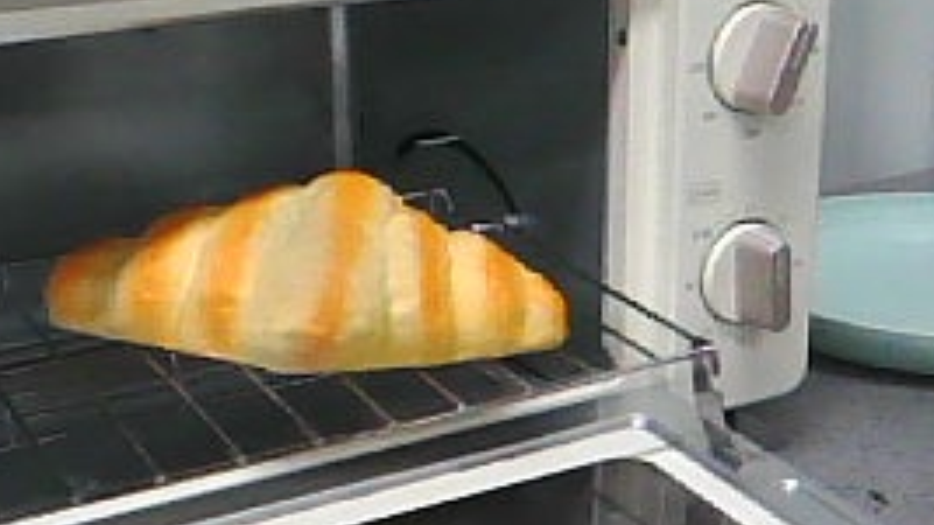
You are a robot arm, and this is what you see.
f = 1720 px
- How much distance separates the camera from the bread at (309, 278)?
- Around 483 millimeters.
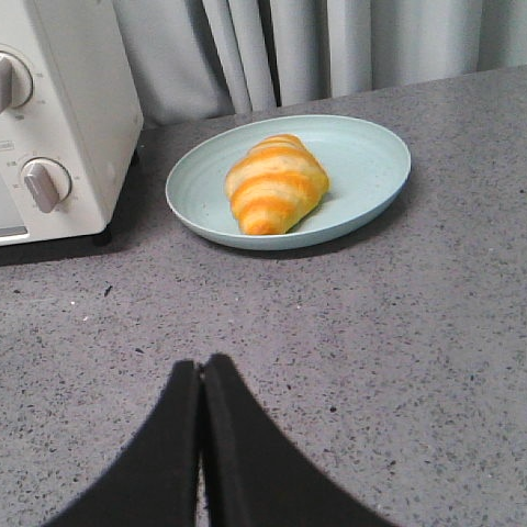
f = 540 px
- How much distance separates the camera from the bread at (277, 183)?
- Around 405 millimeters.
